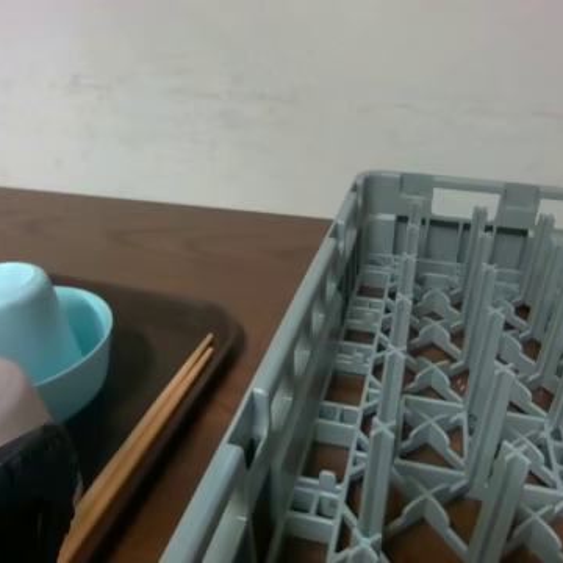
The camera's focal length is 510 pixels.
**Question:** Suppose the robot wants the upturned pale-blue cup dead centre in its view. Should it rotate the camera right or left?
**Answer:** left

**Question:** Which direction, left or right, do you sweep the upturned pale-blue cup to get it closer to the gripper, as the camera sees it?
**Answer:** right

